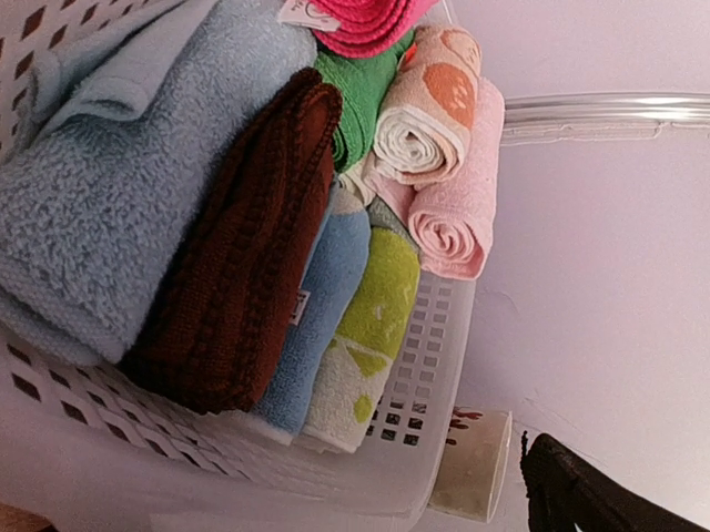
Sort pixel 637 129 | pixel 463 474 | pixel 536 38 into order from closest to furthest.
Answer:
1. pixel 463 474
2. pixel 536 38
3. pixel 637 129

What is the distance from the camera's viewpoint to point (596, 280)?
15.17 inches

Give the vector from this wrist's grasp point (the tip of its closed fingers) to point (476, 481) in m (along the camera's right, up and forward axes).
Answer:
(0.076, -0.091, 0.122)

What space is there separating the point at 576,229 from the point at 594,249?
35mm

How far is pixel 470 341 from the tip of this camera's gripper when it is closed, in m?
0.364

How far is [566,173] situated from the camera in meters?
0.450

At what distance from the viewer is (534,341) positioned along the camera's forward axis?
39.6cm

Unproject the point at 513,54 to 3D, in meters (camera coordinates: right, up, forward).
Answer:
(0.195, 0.267, 0.403)

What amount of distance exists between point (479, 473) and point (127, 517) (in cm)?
22.4

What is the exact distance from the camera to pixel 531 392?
375 mm

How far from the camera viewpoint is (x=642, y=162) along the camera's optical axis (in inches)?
15.77

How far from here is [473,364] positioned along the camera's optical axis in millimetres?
417

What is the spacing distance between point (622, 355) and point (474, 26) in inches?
16.50

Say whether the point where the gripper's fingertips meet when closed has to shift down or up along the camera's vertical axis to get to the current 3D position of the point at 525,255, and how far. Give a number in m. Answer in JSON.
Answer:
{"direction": "up", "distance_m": 0.065}

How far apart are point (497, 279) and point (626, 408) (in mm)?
222

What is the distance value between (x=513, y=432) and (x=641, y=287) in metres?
0.227

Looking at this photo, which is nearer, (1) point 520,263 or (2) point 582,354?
(2) point 582,354

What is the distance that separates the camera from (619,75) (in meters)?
0.378

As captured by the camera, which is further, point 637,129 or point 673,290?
point 637,129

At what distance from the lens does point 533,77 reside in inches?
16.86

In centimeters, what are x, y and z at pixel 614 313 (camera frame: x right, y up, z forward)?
(29.1, -5.7, 36.3)

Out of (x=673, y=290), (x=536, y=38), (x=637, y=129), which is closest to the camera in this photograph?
(x=673, y=290)

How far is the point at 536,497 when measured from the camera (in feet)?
0.266

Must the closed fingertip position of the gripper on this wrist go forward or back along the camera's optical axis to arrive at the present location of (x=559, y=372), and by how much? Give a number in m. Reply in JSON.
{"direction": "forward", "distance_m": 0.277}

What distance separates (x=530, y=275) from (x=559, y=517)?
0.389 m

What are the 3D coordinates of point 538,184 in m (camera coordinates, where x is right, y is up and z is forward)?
(0.241, 0.107, 0.463)

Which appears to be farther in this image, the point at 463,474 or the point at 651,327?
the point at 651,327
